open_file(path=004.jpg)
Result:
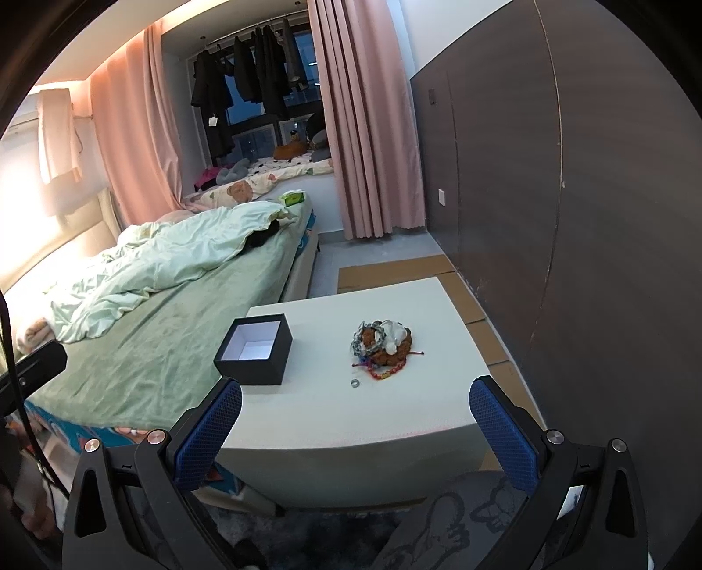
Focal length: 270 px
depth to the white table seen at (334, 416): 13.5 inches
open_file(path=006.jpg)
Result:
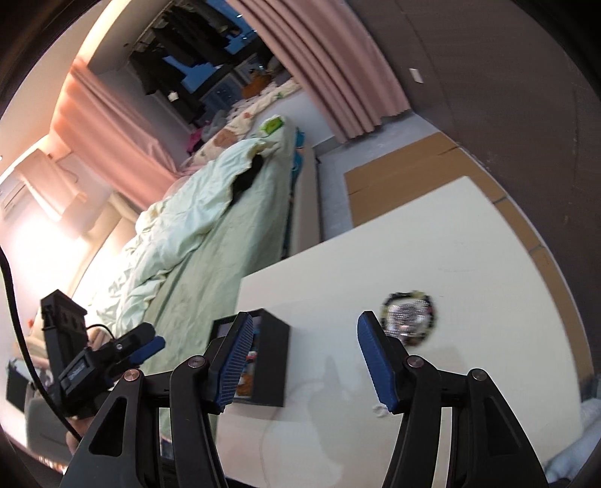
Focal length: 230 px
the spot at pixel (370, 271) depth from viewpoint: 11.2 inches
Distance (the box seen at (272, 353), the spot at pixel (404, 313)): 6.2 inches
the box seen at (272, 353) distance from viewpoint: 10.2 inches
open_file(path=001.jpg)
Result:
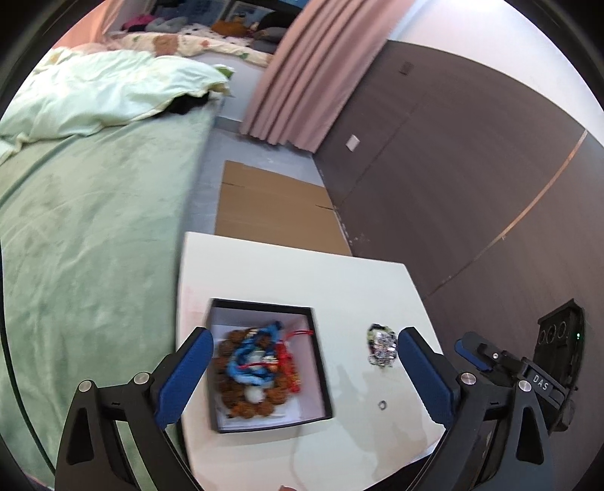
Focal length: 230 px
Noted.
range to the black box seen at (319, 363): 8.3 inches
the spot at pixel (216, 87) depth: 21.4 inches
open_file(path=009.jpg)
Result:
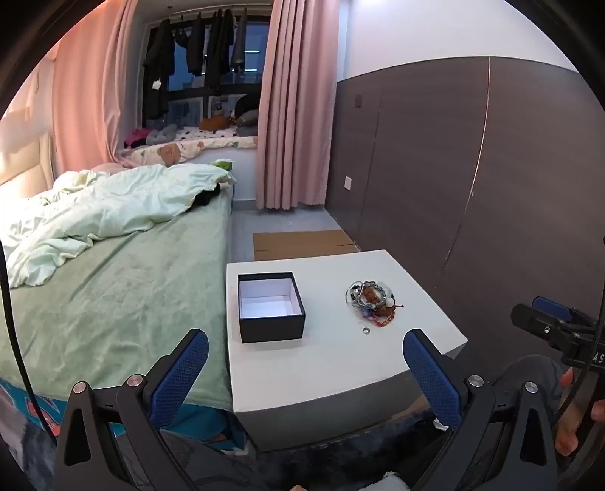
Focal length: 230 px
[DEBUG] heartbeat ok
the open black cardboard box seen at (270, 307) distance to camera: 17.3 inches
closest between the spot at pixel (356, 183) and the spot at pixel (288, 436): The spot at pixel (288, 436)
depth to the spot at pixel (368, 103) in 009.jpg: 46.2 inches
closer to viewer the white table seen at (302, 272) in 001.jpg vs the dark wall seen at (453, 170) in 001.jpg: The white table
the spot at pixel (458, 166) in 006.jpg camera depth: 32.8 inches
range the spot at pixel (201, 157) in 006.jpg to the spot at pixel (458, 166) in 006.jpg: 73.8 inches
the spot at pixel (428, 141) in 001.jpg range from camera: 31.8 inches
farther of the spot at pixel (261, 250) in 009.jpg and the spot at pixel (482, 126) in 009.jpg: The spot at pixel (261, 250) in 009.jpg
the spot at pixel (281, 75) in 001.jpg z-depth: 43.3 inches
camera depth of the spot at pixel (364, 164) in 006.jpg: 50.8 inches
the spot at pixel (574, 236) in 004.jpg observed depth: 18.4 inches
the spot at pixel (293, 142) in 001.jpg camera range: 62.7 inches
